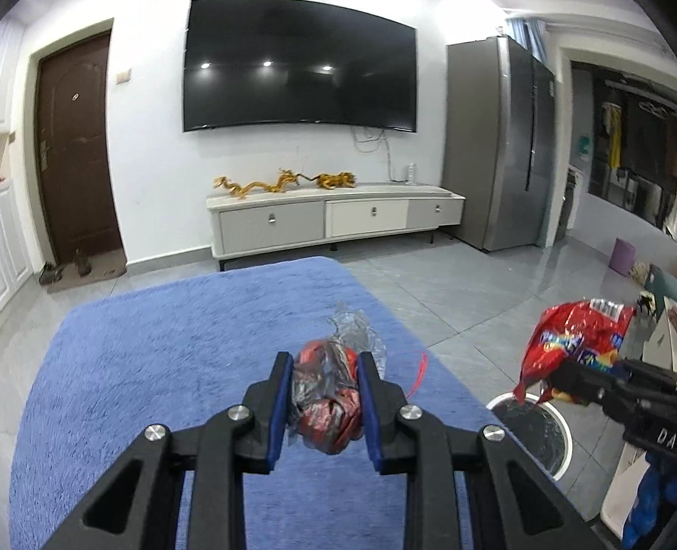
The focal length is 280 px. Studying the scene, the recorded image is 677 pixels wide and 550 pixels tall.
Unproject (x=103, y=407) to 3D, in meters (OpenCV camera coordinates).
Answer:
(-0.281, 0.157, 0.216)

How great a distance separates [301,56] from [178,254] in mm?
1420

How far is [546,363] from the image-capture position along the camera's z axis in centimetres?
11.2

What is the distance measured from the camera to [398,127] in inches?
68.73

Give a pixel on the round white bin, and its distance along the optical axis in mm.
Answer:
(534, 435), 459 mm

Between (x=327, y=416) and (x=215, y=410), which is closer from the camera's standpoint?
(x=327, y=416)

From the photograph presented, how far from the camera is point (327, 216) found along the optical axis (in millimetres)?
1584

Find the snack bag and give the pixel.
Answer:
[577,339]

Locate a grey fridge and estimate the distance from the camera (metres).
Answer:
(503,147), 1.579 metres

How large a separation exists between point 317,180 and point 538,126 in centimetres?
189.6

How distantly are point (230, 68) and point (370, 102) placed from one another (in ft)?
2.987

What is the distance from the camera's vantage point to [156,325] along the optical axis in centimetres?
36.6

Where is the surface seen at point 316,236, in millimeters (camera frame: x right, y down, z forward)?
(-128, -220, 1607)

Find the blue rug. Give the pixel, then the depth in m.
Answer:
[156,367], 0.293 m

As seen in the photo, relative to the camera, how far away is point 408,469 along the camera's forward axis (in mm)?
66

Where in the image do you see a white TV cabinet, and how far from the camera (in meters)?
(333,216), 1.601 meters

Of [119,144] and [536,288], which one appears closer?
[119,144]

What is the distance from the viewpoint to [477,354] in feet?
3.259

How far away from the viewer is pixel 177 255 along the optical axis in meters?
1.521

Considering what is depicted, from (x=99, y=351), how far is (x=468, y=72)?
2.527 meters

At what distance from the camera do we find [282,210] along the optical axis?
4.732ft

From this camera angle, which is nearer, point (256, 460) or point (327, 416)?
point (256, 460)
